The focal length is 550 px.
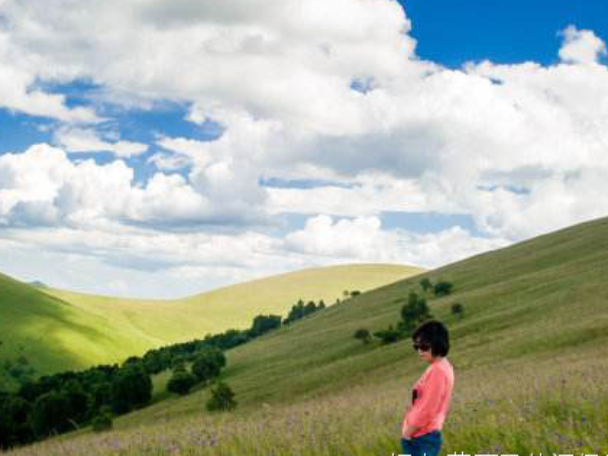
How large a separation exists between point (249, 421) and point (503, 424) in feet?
23.4

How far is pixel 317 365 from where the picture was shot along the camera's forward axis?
5957 centimetres

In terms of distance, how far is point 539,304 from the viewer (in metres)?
51.5

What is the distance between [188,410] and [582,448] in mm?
53340

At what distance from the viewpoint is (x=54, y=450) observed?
1268 cm

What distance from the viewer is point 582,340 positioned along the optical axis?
109 ft

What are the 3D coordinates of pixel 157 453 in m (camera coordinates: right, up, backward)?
(-2.57, -3.95, -9.35)

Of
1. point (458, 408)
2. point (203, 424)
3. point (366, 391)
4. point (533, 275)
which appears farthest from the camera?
point (533, 275)

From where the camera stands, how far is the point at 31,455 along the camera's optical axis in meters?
12.3

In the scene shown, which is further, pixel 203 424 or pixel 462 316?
pixel 462 316

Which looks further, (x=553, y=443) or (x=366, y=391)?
(x=366, y=391)

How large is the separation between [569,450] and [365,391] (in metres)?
25.9

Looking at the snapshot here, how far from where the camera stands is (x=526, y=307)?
170 ft

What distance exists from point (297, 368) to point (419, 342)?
57.0m

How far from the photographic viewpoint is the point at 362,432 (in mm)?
8962

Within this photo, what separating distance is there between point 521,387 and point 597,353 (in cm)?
1613

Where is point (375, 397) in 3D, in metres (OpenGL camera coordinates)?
(2.65, -6.36, -20.59)

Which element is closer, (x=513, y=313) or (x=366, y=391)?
(x=366, y=391)

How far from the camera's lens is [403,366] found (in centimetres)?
4389

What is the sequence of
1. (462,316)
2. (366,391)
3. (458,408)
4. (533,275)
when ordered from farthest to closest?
(533,275) > (462,316) > (366,391) > (458,408)

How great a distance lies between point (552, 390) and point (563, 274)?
196ft

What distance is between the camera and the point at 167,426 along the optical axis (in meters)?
17.6

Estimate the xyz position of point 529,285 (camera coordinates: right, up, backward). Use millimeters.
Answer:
(25654, -6773, -64888)
